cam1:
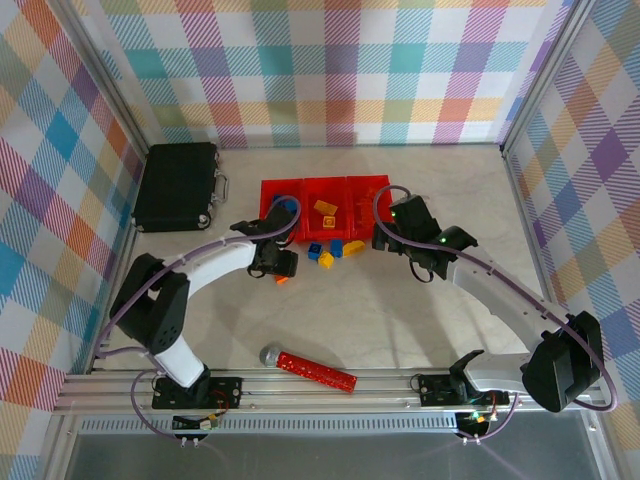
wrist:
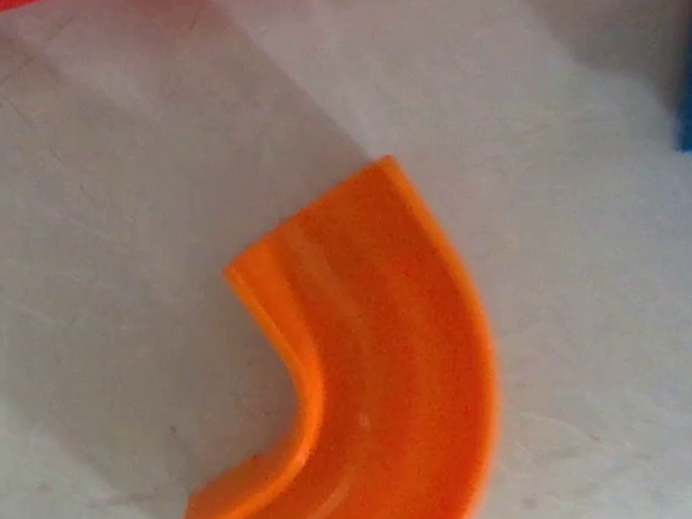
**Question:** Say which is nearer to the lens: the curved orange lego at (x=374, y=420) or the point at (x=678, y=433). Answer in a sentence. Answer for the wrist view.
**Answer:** Pretty sure it's the curved orange lego at (x=374, y=420).

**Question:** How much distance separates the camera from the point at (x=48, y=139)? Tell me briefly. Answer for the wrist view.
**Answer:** 123 millimeters.

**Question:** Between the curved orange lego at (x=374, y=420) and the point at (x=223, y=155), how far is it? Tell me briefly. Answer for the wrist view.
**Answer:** Estimated: 52 millimeters.

